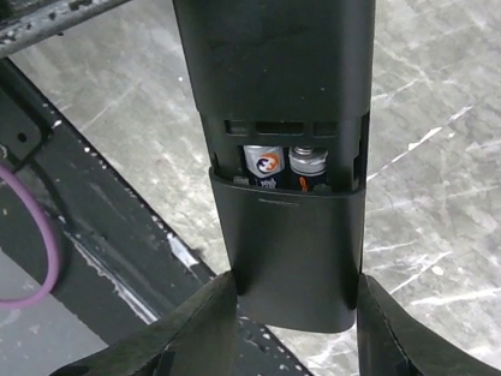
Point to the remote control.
x=276, y=47

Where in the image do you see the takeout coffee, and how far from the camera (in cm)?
No takeout coffee in view.

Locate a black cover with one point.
x=286, y=239

